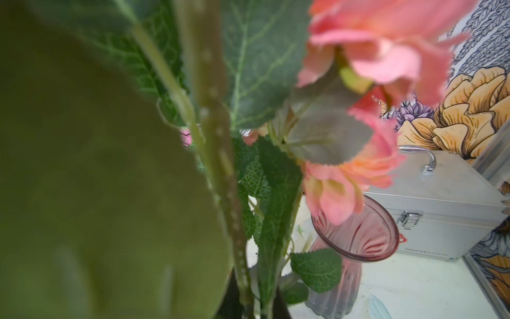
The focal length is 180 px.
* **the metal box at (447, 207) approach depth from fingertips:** 18.9 centimetres
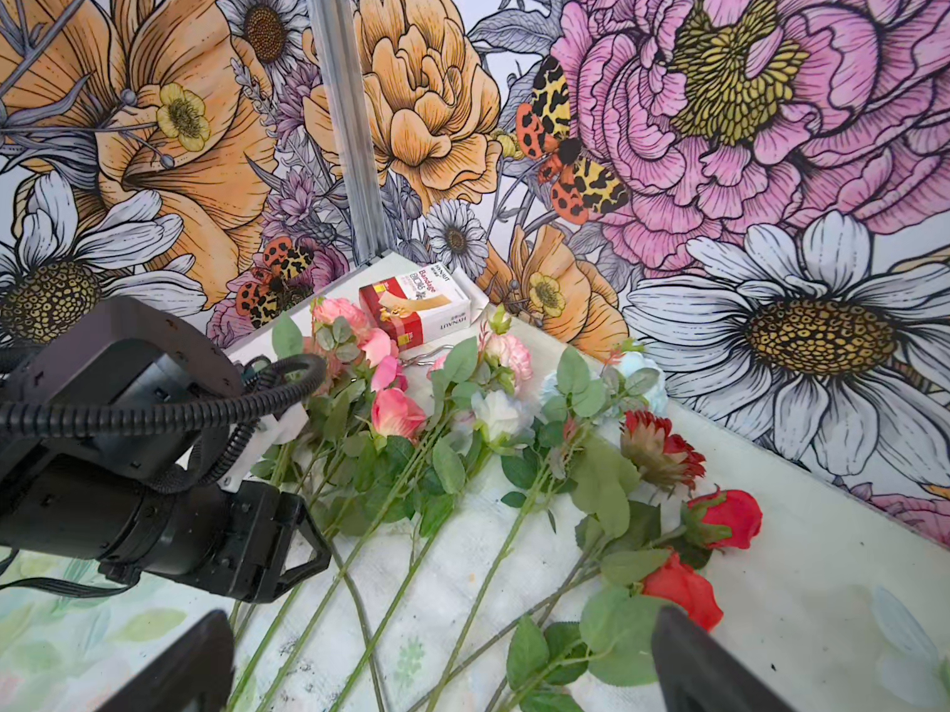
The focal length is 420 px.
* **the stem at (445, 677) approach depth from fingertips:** 13.8 centimetres
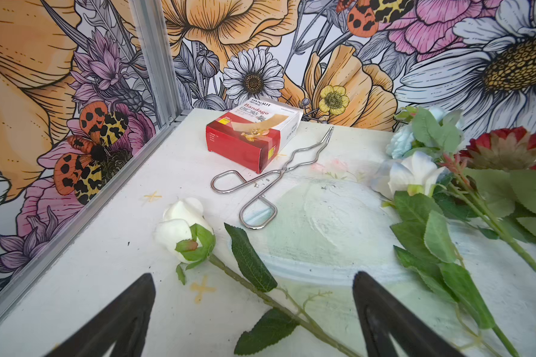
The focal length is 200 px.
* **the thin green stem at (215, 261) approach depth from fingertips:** 8.2 centimetres
